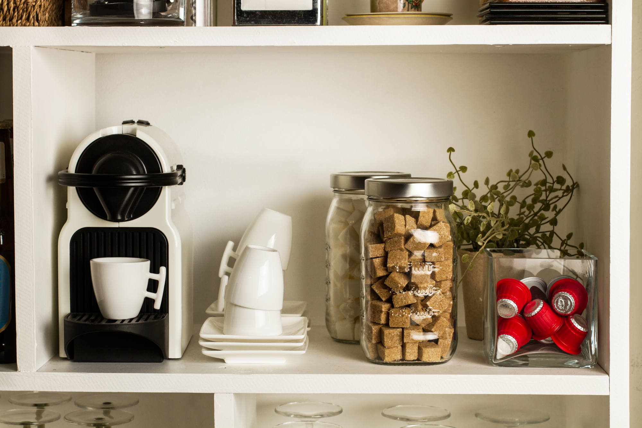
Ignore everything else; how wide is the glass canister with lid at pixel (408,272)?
0.091 m
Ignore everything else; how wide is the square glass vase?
0.110 m
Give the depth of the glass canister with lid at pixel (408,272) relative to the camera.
0.806 m
